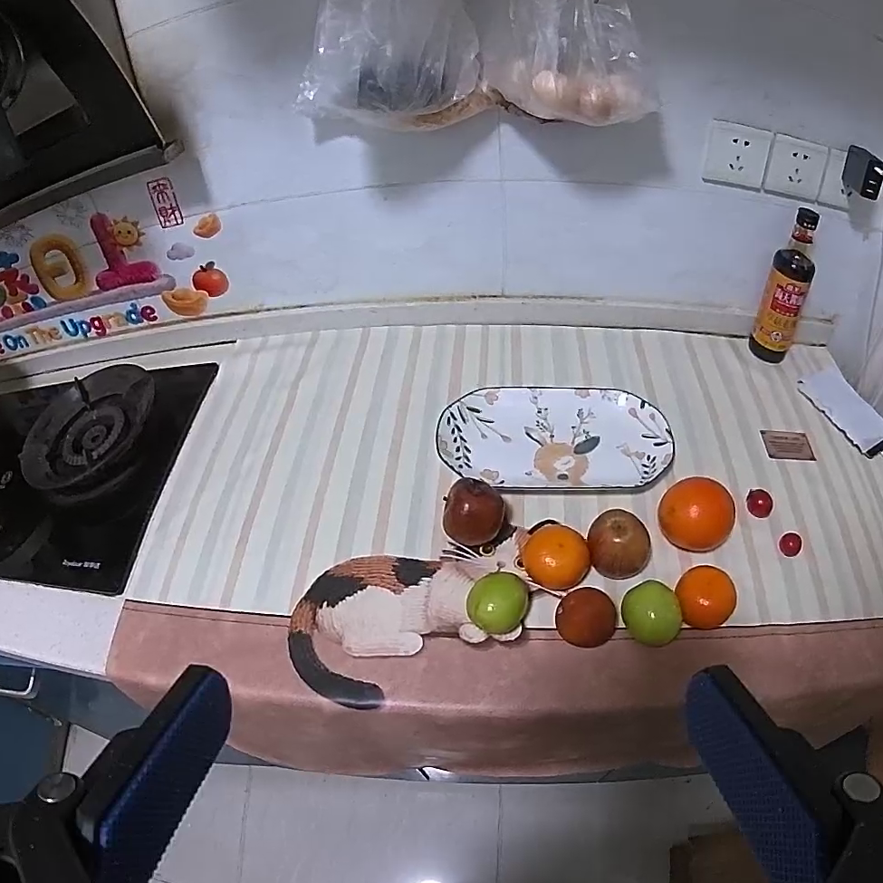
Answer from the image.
- range the oval flowered plate at [508, 436] to the dark brown fruit at [619, 542] (inches): 8.3
- object length the oval flowered plate at [508, 436] (inches): 11.1
- which nearer the bottle at [791, 277] vs the dark brown fruit at [619, 542]: dark brown fruit
- the oval flowered plate at [508, 436] depth value (inches): 26.0
